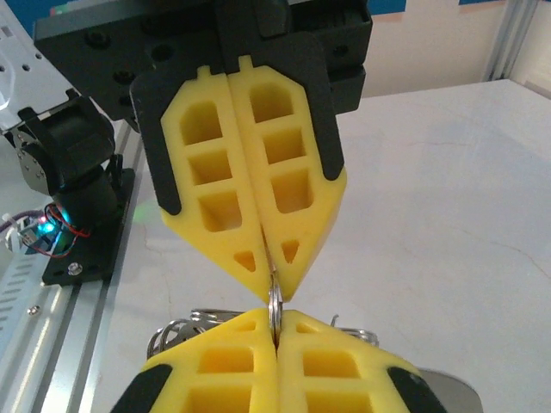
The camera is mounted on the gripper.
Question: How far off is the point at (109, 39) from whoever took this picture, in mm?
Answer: 96 millimetres

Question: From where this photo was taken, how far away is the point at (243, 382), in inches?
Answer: 2.3 inches

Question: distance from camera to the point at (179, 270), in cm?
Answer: 34.9 centimetres

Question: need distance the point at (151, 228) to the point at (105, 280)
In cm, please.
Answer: 7.8 centimetres

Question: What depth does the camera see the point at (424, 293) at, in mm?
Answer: 312 millimetres

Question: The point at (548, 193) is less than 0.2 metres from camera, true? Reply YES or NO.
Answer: NO

